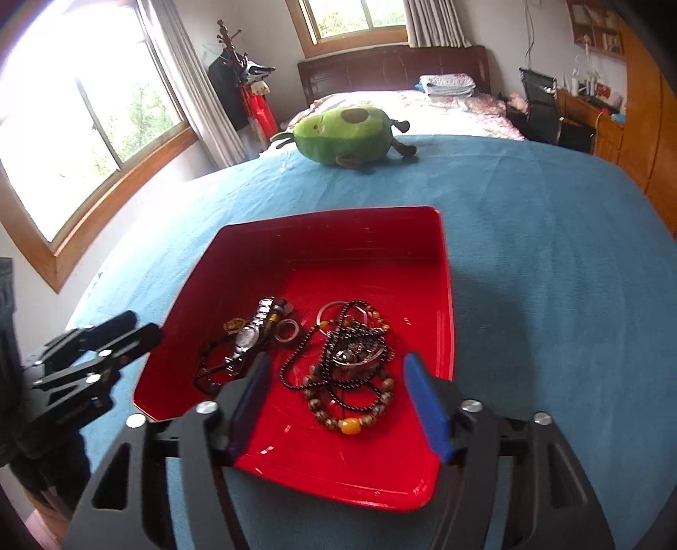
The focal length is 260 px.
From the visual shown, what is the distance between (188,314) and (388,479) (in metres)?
0.246

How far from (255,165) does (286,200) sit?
0.905 feet

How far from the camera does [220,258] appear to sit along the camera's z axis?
0.948 feet

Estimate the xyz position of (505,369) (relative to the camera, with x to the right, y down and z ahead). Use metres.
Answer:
(0.140, 0.068, 0.177)

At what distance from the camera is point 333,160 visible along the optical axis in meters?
0.429

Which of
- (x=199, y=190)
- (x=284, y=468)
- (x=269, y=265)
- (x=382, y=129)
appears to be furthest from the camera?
(x=199, y=190)

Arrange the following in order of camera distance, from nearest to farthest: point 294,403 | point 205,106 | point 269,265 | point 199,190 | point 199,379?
1. point 294,403
2. point 199,379
3. point 269,265
4. point 199,190
5. point 205,106

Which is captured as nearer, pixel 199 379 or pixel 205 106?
pixel 199 379

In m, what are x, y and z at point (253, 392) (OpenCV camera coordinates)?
(-0.031, 0.038, 0.087)

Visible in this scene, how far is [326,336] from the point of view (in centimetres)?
23.1

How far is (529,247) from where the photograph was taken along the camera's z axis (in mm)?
239

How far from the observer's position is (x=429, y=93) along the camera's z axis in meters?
1.540

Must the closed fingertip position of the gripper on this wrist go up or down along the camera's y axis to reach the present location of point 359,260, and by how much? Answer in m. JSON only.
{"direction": "up", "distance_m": 0.068}

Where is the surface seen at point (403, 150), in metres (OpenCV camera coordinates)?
(0.118, -0.249, 0.412)

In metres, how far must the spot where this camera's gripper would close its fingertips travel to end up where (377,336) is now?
0.089

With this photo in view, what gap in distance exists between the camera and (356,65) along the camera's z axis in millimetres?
1784

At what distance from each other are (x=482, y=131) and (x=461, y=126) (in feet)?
0.456

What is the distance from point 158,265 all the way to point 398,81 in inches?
99.32

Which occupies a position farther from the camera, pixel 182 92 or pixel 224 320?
pixel 182 92

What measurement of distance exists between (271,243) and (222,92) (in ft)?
7.183

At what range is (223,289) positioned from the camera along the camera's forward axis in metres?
0.293

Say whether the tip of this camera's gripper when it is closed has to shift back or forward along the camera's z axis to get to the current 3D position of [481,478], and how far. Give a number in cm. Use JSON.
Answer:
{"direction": "back", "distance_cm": 8.6}

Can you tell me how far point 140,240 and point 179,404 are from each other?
555 millimetres

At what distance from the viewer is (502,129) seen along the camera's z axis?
3.808 ft

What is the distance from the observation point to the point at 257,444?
0.627ft

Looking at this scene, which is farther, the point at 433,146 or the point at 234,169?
the point at 234,169

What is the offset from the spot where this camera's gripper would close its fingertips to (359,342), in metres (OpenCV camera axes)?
(0.017, 0.009, 0.087)
